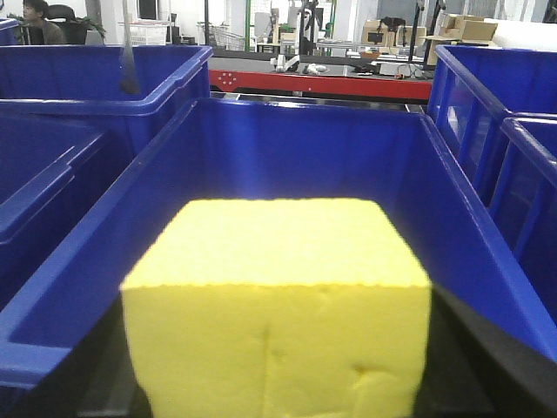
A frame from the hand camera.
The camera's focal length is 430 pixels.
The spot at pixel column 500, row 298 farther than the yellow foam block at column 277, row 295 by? 250mm
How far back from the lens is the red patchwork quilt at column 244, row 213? red patchwork quilt not visible
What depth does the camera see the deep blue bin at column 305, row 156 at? 668mm
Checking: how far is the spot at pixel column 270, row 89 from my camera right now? 1772mm
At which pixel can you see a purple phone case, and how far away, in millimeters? can't see any purple phone case
